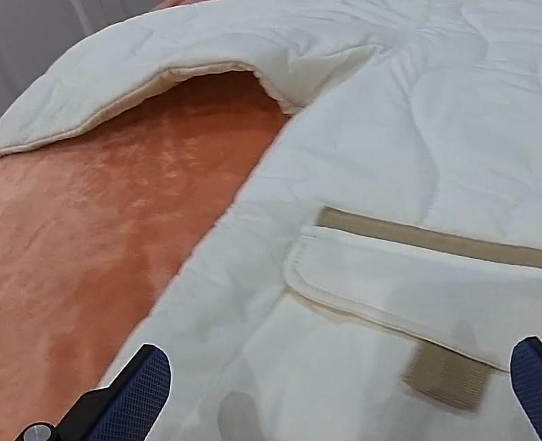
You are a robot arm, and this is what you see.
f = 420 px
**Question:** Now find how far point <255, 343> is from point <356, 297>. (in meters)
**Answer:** I get 0.043 meters.

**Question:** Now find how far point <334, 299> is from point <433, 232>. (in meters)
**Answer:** I get 0.053 meters.

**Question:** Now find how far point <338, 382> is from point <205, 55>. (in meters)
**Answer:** I get 0.190 meters.

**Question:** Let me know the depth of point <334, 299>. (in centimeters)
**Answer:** Estimated at 15.8 centimeters.

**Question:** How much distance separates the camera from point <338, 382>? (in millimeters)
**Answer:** Somewhere near 137 millimeters.

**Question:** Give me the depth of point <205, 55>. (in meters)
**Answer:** Its depth is about 0.231 meters.

